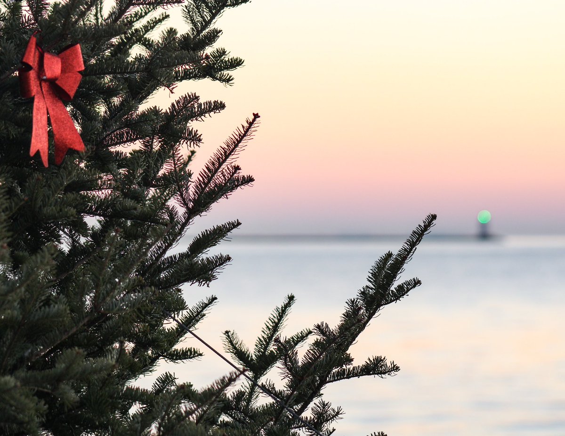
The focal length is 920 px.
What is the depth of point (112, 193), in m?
1.666
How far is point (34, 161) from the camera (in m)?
1.677
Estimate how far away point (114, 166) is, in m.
1.784
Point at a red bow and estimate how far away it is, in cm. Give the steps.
Pixel: (50, 96)
Edge pixels: (33, 35), (57, 164)
Span in pixels = sqrt((57 - 33)^2 + (164 - 35)^2) = 131 px
Physical span ≈ 22.5 cm
Distance = focal length * physical span / span in pixels = 920 * 22.5 / 131 = 158.0 cm
